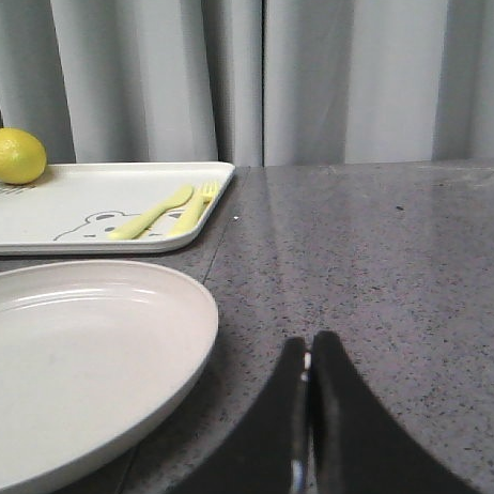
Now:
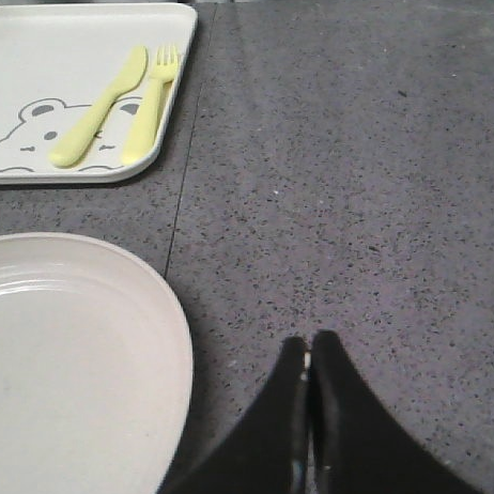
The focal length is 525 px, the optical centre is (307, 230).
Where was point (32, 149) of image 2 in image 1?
[94, 236]
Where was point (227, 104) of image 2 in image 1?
[254, 214]
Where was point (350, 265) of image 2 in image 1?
[355, 297]
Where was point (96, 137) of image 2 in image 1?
[147, 229]
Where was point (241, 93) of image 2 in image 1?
[266, 209]
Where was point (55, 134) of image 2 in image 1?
[113, 228]
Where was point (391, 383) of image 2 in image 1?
[392, 363]
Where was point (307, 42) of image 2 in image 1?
[321, 184]
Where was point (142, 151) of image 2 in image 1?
[185, 229]
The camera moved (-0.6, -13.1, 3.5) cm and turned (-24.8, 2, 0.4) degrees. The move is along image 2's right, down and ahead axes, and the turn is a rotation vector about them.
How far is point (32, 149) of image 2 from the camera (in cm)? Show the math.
In image 1: (94, 236)
Lens distortion: small
Without the rotation = (94, 236) rotated by (24.8, -2, -0.4) degrees = (50, -5)
Disparity in y = -5 - 149 = -154 px
Pixels from centre = -5 - 230 = -235 px
Depth = (focal length × move down - pixels from centre × move ahead) / disparity = (525 × (-13.1) - (-235) × 3.5) / (-154) = (-6877.5 - (-822.5)) / (-154) = -6055 / (-154) = 39.3 cm
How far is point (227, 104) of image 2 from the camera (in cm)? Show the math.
In image 1: (254, 214)
Lens distortion: small
Without the rotation = (254, 214) rotated by (24.8, -2, -0.4) degrees = (227, -32)
Disparity in y = -32 - 104 = -136 px
Pixels from centre = -32 - 230 = -262 px
Depth = (focal length × move down - pixels from centre × move ahead) / disparity = (525 × (-13.1) - (-262) × 3.5) / (-136) = (-6877.5 - (-917)) / (-136) = -5960.5 / (-136) = 43.8 cm
